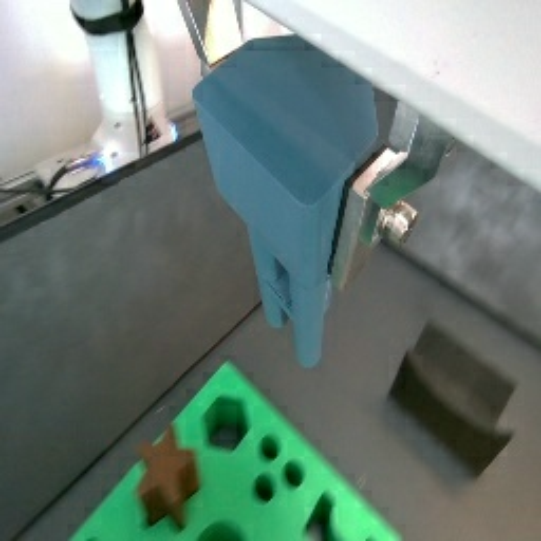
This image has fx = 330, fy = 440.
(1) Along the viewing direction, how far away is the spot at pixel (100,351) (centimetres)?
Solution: 39.0
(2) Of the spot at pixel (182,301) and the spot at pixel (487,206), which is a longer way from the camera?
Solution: spot at pixel (487,206)
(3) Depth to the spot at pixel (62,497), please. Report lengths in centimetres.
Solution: 36.0
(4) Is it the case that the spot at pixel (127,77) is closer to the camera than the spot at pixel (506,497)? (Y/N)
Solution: N
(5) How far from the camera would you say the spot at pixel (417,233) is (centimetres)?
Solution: 60.3
